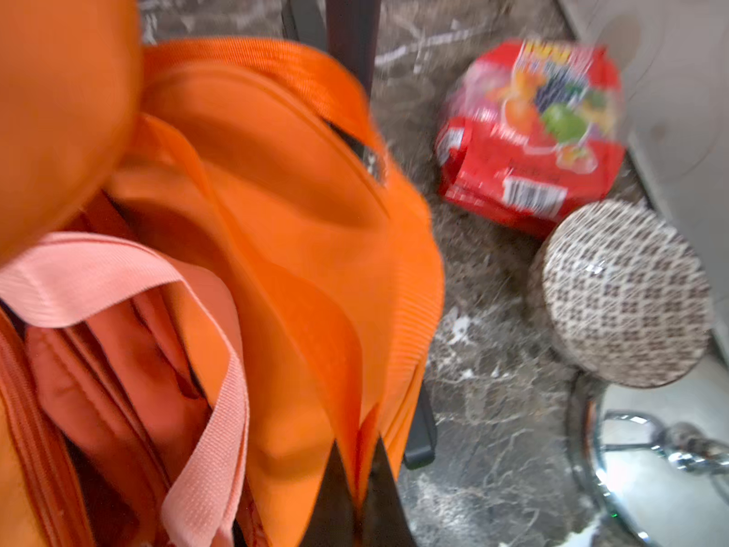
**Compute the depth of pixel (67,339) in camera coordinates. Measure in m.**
0.150 metres

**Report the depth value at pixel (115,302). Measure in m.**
0.153 metres

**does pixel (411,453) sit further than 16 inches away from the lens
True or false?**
false

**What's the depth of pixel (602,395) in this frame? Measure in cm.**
23.4 centimetres

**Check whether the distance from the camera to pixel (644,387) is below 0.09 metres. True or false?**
false

